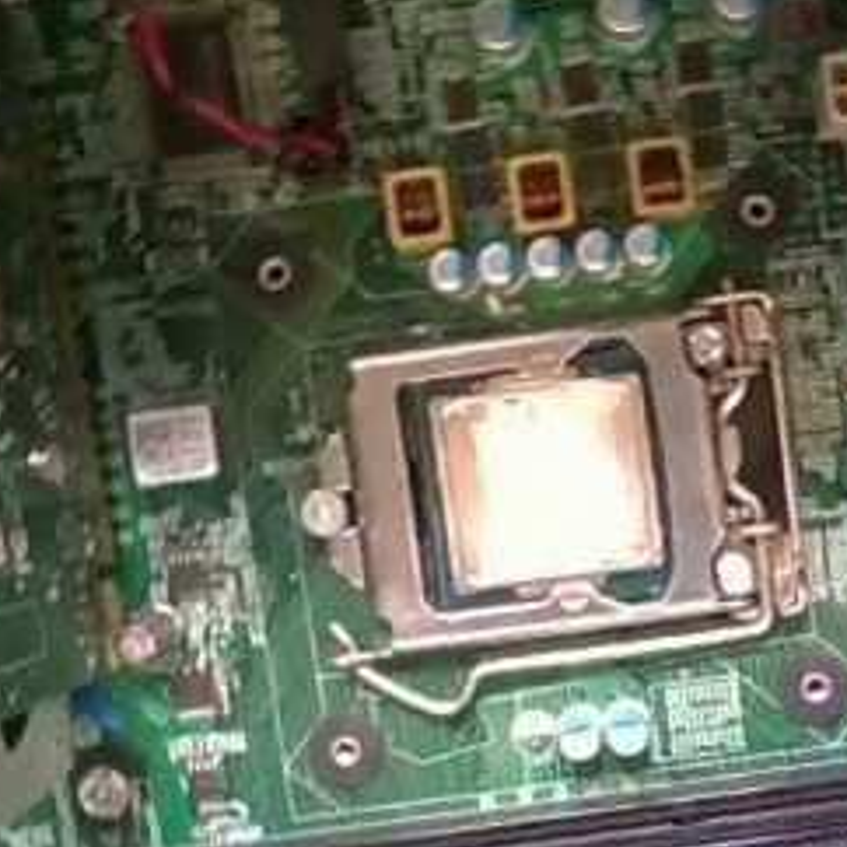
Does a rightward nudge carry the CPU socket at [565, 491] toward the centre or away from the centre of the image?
Away from the centre

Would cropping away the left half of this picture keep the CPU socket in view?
Yes

